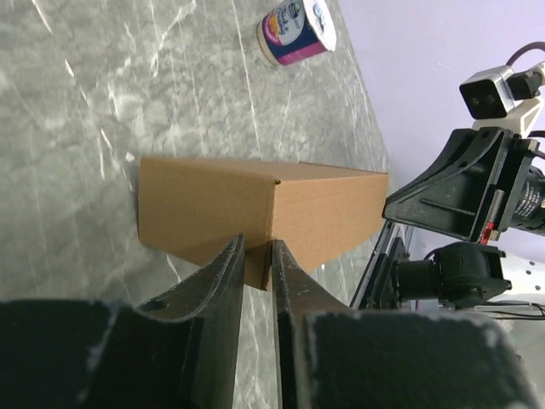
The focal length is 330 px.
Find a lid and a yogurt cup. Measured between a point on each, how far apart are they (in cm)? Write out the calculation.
Lid: pixel (320, 16), depth ≈ 35.0 cm
Yogurt cup: pixel (298, 31), depth ≈ 32.9 cm
Difference in the image plane ≈ 3.8 cm
Depth difference = 35.0 - 32.9 = 2.1 cm
Distance = √(difference in the image plane² + depth difference²) = √(3.8² + 2.1²) = 4.3 cm
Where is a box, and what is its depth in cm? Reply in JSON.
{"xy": [196, 202], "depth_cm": 16.8}
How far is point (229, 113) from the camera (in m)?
0.293
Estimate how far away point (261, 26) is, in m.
0.354
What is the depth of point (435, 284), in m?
0.495
